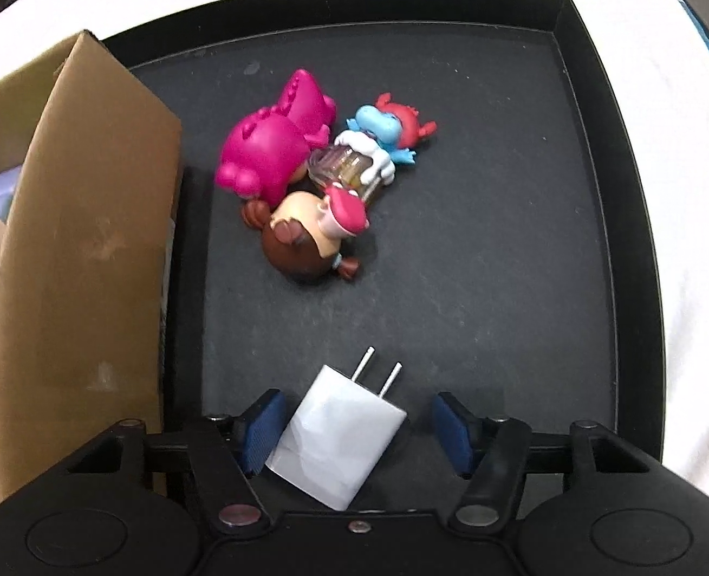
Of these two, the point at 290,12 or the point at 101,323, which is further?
the point at 290,12

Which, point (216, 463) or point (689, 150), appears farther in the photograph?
point (689, 150)

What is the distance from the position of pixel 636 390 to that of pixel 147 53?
1.163ft

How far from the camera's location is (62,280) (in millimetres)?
107

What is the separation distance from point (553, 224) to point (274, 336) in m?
0.140

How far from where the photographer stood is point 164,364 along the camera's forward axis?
0.177 m

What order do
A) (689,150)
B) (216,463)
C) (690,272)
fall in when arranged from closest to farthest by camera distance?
(216,463) < (690,272) < (689,150)

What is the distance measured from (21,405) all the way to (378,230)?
158 millimetres

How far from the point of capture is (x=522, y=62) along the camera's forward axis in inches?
7.80

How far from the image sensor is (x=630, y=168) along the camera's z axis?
147mm

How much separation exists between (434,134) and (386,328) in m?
0.100

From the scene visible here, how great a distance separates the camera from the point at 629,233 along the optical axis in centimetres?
15.2

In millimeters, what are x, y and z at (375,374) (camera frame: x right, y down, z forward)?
(9, 36, 167)

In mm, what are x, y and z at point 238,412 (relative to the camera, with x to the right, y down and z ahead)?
(-52, 55, 169)

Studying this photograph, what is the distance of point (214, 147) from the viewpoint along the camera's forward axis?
204 mm

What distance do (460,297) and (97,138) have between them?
0.160m

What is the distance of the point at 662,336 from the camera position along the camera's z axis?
0.127 metres

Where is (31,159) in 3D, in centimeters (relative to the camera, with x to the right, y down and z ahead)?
(-10.0, -4.1, 9.1)

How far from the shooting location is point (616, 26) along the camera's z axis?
21.0 centimetres

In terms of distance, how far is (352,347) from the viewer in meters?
0.170

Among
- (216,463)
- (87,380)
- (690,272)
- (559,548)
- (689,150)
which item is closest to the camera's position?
(559,548)

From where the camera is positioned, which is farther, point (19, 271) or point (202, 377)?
point (202, 377)

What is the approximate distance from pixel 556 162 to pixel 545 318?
8.2cm
